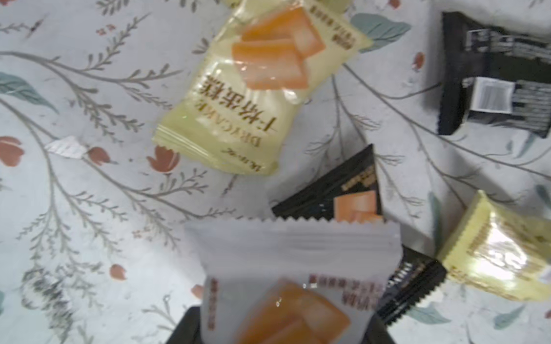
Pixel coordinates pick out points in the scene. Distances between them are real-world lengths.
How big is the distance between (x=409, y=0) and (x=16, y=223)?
187 mm

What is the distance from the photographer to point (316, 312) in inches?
3.04

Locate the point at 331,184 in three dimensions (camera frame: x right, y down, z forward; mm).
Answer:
(24, 4, 143)

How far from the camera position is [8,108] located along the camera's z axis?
0.396 feet

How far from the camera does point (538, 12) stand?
165 mm

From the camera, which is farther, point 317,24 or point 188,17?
point 188,17

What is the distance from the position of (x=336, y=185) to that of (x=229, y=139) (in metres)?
0.051

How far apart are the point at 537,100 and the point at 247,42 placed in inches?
6.00

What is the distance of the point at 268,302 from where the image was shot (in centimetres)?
7.7

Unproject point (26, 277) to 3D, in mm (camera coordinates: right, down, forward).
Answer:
(-95, 37, 134)

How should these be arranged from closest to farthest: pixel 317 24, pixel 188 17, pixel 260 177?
pixel 317 24
pixel 188 17
pixel 260 177

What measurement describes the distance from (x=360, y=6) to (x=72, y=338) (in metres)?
0.179

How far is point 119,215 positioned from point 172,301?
42 millimetres

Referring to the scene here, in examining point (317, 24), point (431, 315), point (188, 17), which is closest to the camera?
point (317, 24)

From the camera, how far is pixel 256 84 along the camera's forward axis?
11.1 cm

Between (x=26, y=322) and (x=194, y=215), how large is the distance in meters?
0.073

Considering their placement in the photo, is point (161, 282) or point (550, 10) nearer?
point (161, 282)

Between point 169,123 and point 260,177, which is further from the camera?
point 260,177

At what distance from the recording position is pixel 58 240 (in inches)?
5.27

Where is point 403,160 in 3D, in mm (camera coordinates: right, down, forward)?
(65, -6, 164)

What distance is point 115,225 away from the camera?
13.7 cm

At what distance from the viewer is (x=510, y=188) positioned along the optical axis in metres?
0.184

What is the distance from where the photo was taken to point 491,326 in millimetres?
201
